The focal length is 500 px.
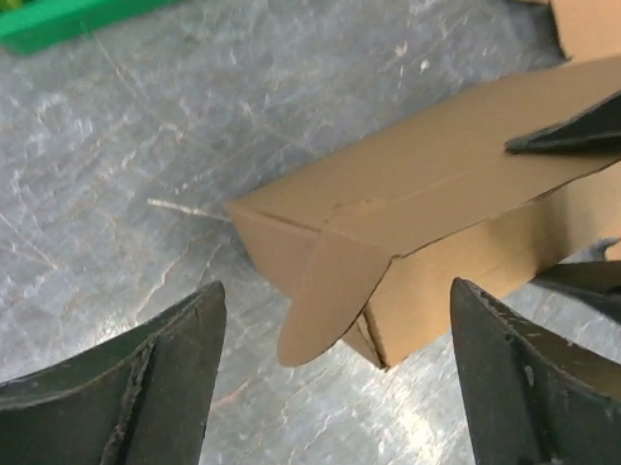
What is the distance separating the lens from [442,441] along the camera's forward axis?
0.400 metres

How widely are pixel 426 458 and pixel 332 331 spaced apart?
11.55 inches

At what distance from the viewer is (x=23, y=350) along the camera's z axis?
1.113 ft

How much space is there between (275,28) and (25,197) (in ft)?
0.730

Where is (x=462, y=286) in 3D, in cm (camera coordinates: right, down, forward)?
(4.3, 1.5, 13.6)

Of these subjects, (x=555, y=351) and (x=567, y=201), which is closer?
(x=555, y=351)

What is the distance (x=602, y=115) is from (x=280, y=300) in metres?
0.263

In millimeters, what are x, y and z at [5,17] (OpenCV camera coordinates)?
(-176, -125, 296)

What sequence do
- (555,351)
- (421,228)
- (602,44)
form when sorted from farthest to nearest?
(602,44) > (421,228) > (555,351)

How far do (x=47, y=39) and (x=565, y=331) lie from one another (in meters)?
0.476

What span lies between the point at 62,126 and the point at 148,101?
0.199 feet

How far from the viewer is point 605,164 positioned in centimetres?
17.3

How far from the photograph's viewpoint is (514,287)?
0.225 meters

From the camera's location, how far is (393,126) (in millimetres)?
406

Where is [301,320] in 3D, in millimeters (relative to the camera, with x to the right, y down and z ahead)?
(-3, 32, 182)

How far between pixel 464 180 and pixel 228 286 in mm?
221

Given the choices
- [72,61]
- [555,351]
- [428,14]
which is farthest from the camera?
[428,14]

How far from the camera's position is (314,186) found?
30.0cm

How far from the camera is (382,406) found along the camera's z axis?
39.1 cm

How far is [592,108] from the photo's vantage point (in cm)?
17.6

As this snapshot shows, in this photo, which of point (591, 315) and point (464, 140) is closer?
point (464, 140)

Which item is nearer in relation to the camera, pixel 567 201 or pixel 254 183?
pixel 567 201

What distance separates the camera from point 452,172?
0.707ft
